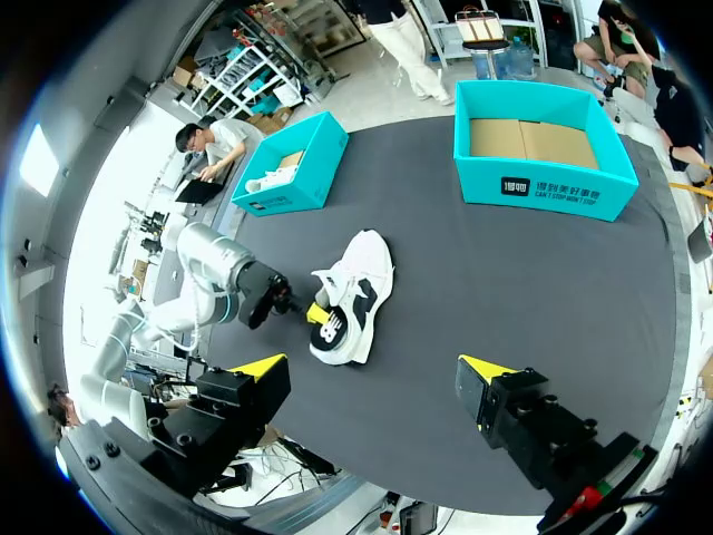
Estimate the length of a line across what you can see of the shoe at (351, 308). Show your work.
Actual size ≈ 26.1 cm
Opposite edges: (350, 361), (353, 237)
Size in pixels = sqrt((353 - 350)^2 + (361 - 237)^2) = 124 px
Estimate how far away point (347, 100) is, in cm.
230.0
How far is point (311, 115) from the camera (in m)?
2.56
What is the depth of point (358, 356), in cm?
44.5
